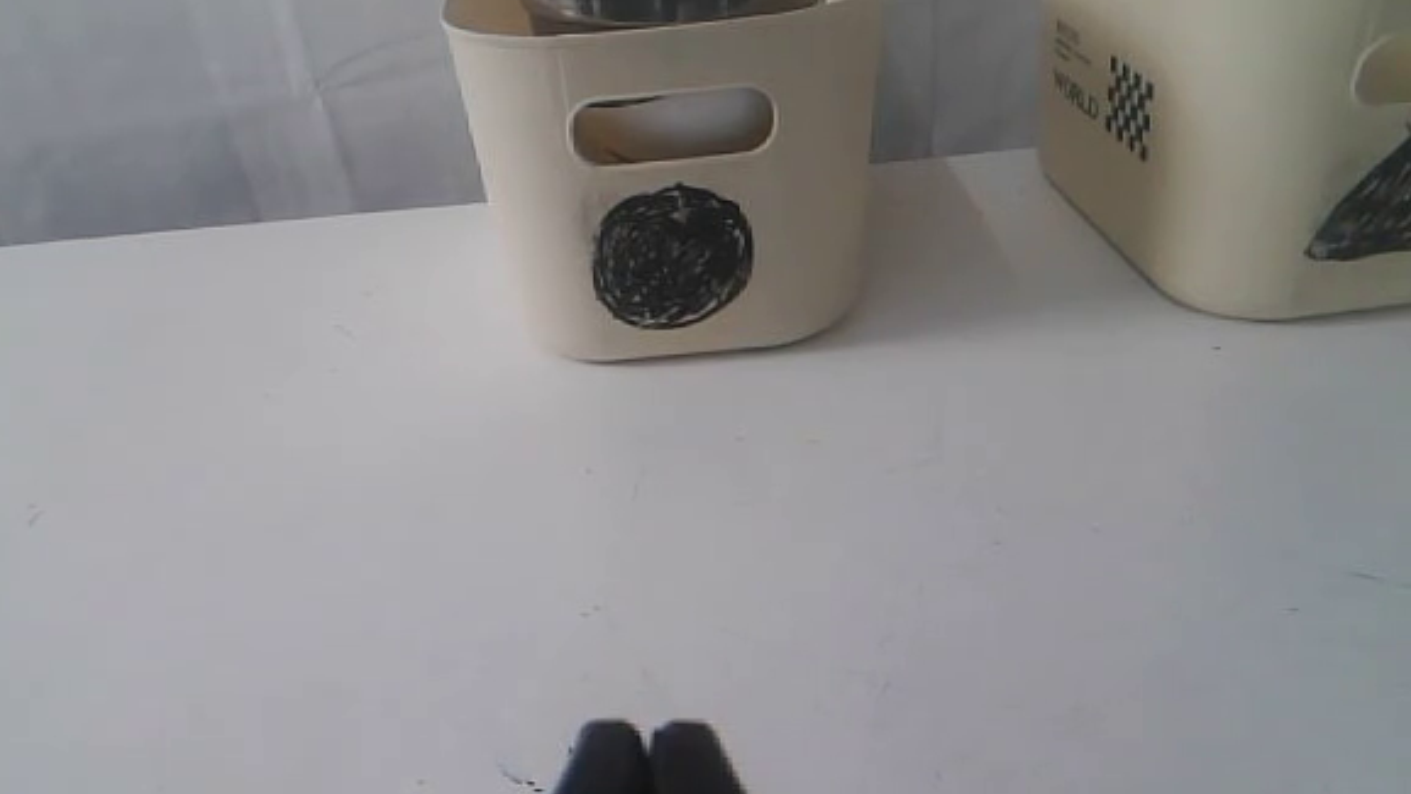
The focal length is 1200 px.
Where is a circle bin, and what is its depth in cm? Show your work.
Position in the image: (674, 169)
Edges: (479, 158), (867, 158)
Size in the image = 867 - 479 = 388 px
Physical size ≈ 15.5 cm
Distance from the camera = focal length * physical size / size in the image = 1200 * 15.5 / 388 = 47.9 cm
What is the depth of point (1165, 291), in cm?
53.0
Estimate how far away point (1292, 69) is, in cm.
43.3
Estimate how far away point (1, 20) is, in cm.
72.2
